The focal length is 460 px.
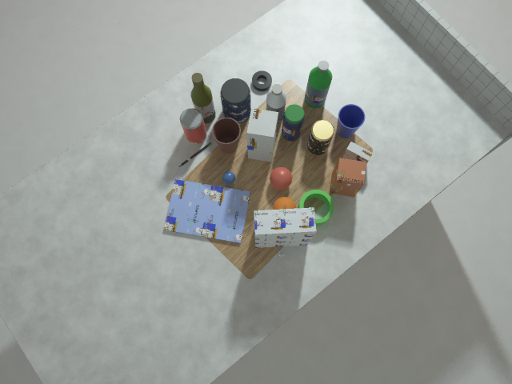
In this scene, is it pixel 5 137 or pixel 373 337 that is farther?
pixel 5 137

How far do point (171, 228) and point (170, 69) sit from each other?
4.214ft

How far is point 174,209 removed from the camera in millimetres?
1361

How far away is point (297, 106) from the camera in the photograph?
1306 millimetres

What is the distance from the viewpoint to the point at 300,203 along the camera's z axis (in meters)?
1.33

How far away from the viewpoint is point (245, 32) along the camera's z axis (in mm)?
1535

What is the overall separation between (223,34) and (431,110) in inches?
53.01

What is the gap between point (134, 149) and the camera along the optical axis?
142.4 centimetres

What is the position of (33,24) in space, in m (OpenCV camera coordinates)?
(-1.185, -0.891, 2.452)

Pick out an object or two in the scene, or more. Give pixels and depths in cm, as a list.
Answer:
- box [357,153]: 133.5 cm

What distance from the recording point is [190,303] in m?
1.30

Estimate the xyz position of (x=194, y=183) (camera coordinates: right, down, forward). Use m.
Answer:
(-0.184, -0.025, 1.382)

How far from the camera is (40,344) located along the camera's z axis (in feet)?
4.17

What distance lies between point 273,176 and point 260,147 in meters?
0.09

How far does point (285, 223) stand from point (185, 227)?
0.34 meters

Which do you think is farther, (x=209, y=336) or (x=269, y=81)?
(x=269, y=81)

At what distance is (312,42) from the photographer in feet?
5.00
